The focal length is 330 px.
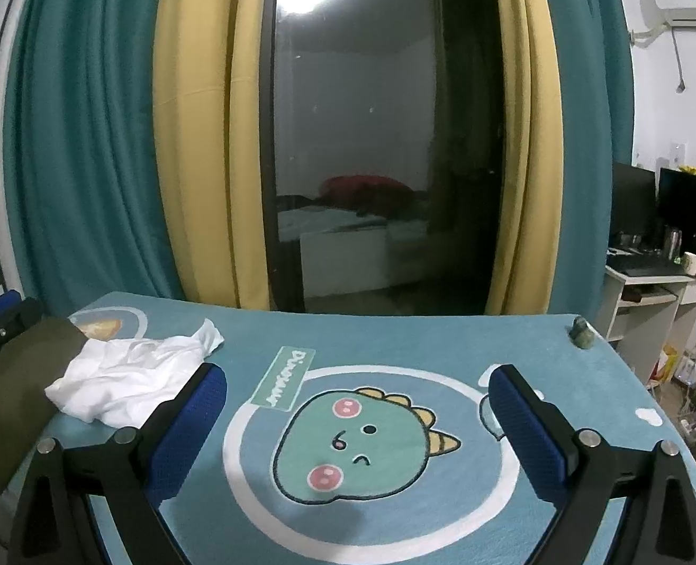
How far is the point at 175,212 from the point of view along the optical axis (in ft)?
2.023

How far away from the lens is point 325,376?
0.470 metres

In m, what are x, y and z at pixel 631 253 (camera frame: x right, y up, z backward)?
(1.099, 0.110, -0.902)

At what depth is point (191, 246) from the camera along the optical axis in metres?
0.623

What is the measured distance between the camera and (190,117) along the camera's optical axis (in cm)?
52.8

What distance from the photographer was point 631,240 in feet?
3.060

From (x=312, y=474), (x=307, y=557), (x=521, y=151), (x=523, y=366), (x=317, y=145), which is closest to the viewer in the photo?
(x=307, y=557)

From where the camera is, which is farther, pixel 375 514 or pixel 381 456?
pixel 381 456

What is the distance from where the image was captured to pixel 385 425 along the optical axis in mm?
379

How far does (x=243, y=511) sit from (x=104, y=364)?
320mm

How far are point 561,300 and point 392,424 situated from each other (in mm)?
674

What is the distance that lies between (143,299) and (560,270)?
109.5 cm

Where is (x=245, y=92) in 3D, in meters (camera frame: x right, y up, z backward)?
(-0.186, 0.340, -0.491)

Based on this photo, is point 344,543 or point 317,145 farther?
point 317,145

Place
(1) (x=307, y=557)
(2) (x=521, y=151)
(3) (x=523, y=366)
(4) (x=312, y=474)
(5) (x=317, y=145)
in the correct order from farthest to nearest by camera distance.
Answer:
(5) (x=317, y=145) > (2) (x=521, y=151) > (3) (x=523, y=366) > (4) (x=312, y=474) > (1) (x=307, y=557)

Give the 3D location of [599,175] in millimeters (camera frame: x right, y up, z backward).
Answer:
(712, 303, -683)

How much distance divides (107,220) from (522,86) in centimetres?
104.2

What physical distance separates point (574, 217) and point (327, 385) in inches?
29.90

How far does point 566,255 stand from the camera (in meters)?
0.734

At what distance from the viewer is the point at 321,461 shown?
33.1 cm

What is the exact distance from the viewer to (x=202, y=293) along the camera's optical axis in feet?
2.188

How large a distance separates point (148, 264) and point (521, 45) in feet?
3.370

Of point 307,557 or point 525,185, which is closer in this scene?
point 307,557
